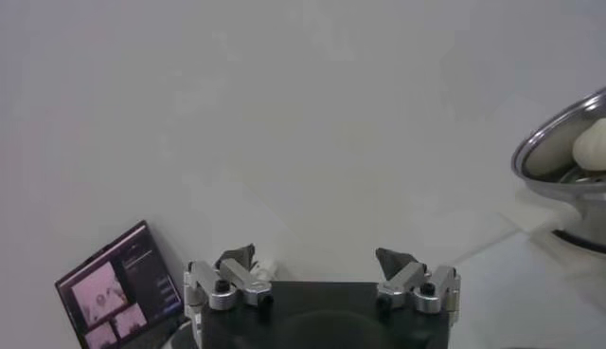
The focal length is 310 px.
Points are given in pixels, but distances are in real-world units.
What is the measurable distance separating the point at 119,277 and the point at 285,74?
66.2 cm

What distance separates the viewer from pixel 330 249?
2.312 feet

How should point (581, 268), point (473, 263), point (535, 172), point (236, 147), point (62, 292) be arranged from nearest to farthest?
point (581, 268) → point (535, 172) → point (473, 263) → point (236, 147) → point (62, 292)

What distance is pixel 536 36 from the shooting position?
0.549 metres

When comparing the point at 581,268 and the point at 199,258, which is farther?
the point at 199,258

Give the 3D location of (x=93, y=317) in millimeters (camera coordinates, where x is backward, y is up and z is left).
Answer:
(-830, -379, 570)

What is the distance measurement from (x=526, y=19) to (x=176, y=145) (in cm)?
75.4

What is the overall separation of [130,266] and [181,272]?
0.131 m

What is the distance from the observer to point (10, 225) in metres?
0.884

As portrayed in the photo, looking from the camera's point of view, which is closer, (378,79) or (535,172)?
(535,172)

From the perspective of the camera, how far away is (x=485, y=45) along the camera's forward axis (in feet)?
1.877

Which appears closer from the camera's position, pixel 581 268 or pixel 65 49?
pixel 581 268

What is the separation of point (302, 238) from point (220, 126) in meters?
0.317

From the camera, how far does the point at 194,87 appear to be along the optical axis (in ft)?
2.309

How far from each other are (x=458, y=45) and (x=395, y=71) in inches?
4.81

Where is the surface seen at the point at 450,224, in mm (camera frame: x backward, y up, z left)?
(-644, -100, -302)

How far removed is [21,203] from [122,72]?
0.504 m

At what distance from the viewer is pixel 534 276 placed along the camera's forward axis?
50.0 centimetres

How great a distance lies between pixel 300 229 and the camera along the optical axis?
0.712m

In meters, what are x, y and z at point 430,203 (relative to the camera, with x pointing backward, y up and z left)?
(-0.646, -0.056, -0.261)

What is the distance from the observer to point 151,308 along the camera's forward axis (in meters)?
0.773

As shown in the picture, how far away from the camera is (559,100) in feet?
1.841

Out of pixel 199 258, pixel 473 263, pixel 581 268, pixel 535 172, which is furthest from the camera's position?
pixel 199 258
